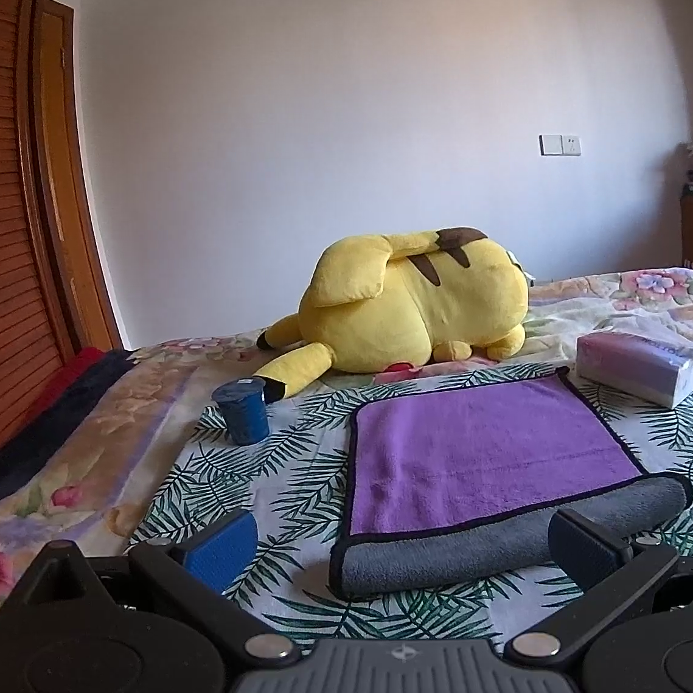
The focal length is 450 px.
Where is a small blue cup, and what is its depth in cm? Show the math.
Location: (244, 410)
Opposite edges: (239, 379), (242, 445)
Size in the image = sqrt((242 - 239)^2 + (445 - 379)^2) = 66 px
Actual size: about 8.1 cm
Distance = focal length * actual size / size in the image = 450 * 8.1 / 66 = 55.2 cm
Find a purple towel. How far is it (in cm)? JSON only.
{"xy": [475, 449], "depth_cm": 46.2}
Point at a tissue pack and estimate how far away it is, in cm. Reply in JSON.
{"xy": [639, 364], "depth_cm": 50.5}
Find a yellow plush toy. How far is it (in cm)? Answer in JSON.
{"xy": [414, 309], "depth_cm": 70.7}
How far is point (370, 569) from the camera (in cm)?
30.7
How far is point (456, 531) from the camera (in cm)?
35.1
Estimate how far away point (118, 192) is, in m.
1.440
